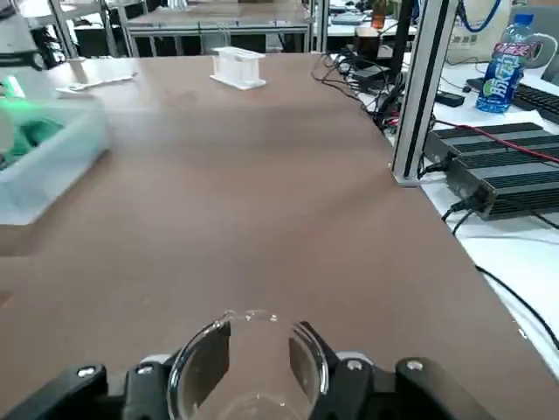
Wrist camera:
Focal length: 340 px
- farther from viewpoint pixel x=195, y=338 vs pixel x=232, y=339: Pixel x=232, y=339.
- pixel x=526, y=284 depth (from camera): 0.43 m.
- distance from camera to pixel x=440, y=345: 0.36 m.
